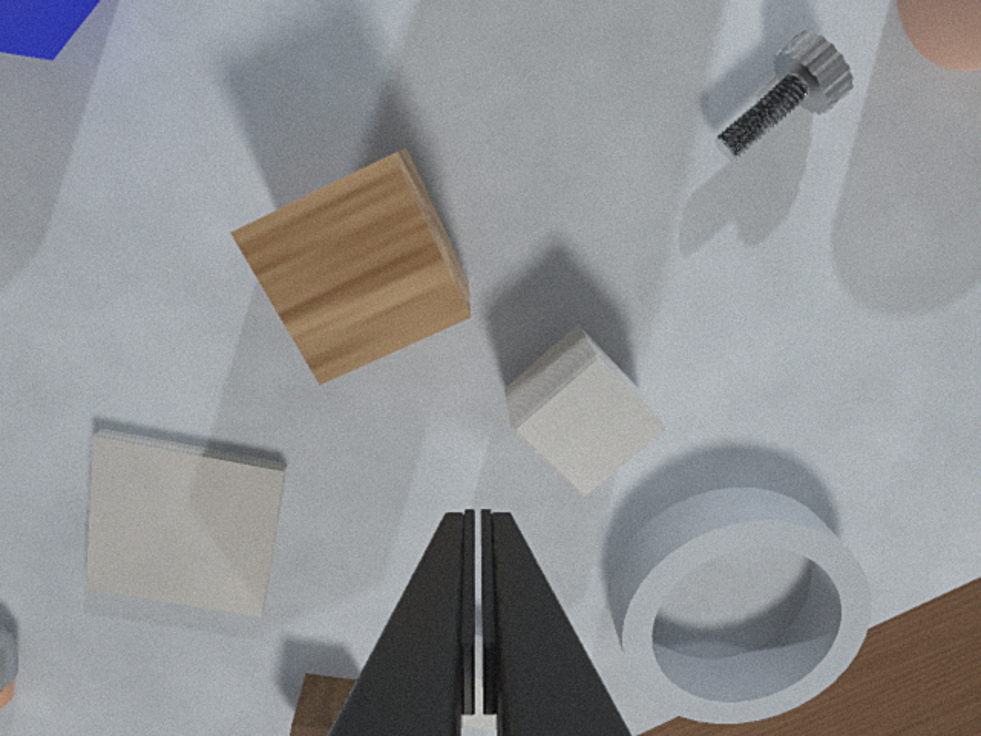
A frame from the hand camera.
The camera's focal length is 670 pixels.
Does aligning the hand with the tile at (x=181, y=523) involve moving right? Nope.
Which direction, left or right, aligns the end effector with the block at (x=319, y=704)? left
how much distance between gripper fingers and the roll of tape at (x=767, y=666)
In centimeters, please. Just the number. 22.9
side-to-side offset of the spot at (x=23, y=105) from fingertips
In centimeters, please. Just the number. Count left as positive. 14.2
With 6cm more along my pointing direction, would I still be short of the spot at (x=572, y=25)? Yep.
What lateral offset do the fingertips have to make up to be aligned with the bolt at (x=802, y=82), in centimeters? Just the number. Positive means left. -10.0
